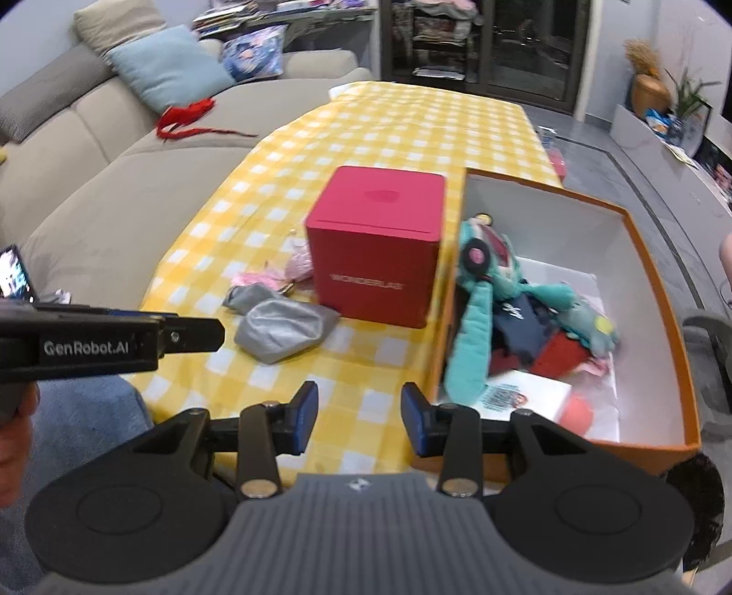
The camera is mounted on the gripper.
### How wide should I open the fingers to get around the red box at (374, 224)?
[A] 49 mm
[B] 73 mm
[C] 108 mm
[C]

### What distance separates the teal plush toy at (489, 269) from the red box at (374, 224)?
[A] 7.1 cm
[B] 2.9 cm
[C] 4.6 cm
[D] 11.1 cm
[D]

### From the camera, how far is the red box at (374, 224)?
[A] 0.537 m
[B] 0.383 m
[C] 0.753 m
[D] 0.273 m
[D]

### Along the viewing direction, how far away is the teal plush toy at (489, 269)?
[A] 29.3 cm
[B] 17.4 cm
[A]

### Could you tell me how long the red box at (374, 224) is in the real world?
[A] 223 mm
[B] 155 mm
[B]

